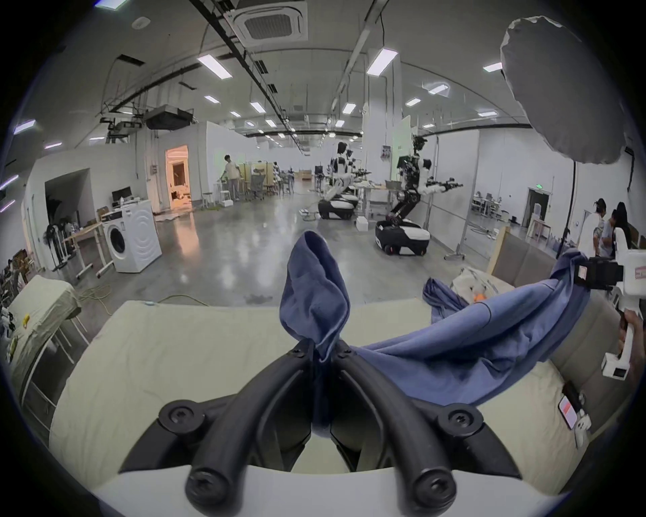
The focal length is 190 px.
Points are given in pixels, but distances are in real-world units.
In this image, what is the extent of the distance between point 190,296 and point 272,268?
904mm

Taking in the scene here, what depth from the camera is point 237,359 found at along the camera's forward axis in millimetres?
491

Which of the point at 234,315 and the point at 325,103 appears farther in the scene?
the point at 325,103

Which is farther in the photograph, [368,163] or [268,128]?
[268,128]

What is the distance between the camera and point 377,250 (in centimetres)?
249.4

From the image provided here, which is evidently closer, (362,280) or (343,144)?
(362,280)

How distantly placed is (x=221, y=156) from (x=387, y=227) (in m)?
6.308

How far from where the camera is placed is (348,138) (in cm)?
584.6

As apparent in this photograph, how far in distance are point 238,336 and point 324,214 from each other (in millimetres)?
3434

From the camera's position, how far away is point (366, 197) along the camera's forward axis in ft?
13.300

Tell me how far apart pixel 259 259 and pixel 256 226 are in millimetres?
1436

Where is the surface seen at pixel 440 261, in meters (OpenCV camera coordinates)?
(1.561, 0.024, 2.230)

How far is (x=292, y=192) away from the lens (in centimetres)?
609.5

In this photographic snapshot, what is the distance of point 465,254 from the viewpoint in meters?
2.454

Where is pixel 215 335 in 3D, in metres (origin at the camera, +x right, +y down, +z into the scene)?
(-0.374, 0.266, 0.565)

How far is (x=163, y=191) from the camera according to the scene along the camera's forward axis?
489.0cm

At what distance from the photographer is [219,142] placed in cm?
521.5

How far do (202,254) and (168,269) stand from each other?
1.714ft

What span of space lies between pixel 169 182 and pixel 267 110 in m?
4.359

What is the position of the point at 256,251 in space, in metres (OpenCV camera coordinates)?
(-0.866, -0.108, 2.399)

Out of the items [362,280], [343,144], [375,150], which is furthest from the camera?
[375,150]

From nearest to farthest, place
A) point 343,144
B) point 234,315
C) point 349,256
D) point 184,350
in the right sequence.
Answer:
point 184,350
point 234,315
point 349,256
point 343,144

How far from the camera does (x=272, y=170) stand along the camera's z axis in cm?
587.5
